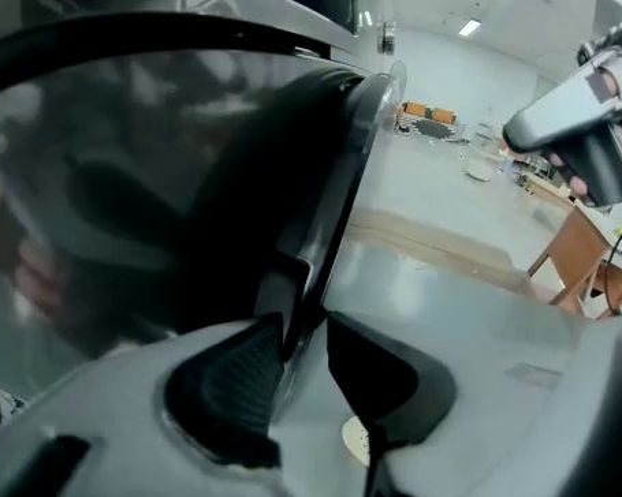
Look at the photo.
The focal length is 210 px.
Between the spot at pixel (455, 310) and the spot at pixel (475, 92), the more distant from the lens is the spot at pixel (475, 92).
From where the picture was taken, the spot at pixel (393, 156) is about 2.9 m away.
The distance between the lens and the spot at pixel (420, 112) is 4.3 m.
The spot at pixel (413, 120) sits 4.2 m from the camera.
